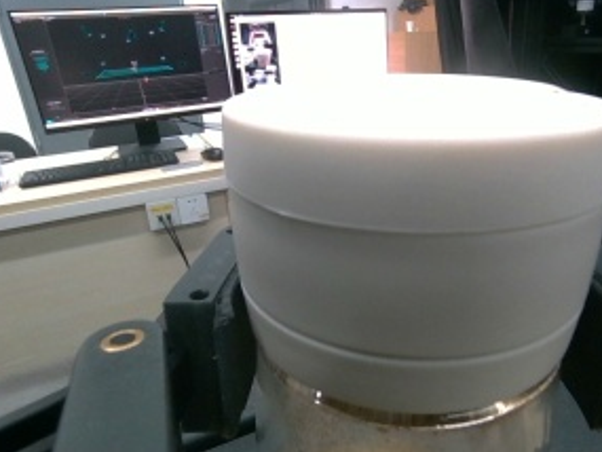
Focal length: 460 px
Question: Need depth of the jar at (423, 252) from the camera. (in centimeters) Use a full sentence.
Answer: The jar at (423, 252) lies at roughly 5.3 cm from the camera.

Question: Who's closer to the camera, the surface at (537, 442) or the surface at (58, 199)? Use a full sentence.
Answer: Looking at the surface at (537, 442) and the surface at (58, 199), what sits nearer the lens is the surface at (537, 442).

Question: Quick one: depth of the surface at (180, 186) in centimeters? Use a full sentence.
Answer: The picture puts the surface at (180, 186) at a depth of 137.8 cm.

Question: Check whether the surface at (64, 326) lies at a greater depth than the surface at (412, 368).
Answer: Yes

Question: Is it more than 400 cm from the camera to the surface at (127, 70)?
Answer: No

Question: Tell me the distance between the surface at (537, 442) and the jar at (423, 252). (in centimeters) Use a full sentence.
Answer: A straight line from the surface at (537, 442) to the jar at (423, 252) would be 4.5 cm long.

